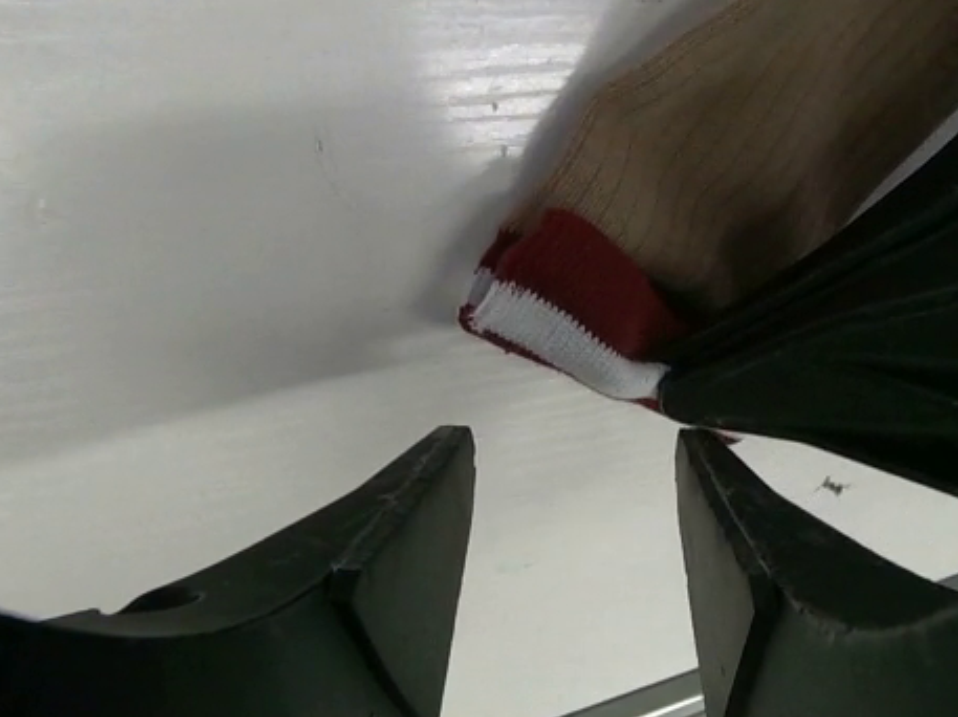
1. Is the red-white striped cuff too wide for a 7 centimetres grip? Write 1 for yes and 0 for no.
0
2. Down or up in the picture: which way must the red-white striped cuff go to end up at the sock?
up
3. Consider the sock. Is the red-white striped cuff to its right or its left in the image?
left
